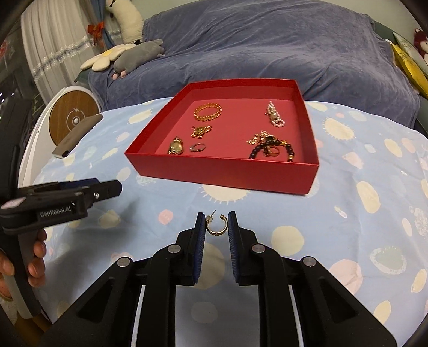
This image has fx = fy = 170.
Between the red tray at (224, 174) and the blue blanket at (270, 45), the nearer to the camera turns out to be the red tray.
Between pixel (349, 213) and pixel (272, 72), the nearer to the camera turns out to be pixel (349, 213).
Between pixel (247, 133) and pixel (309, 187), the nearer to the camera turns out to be pixel (309, 187).
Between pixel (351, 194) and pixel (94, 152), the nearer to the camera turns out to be pixel (351, 194).
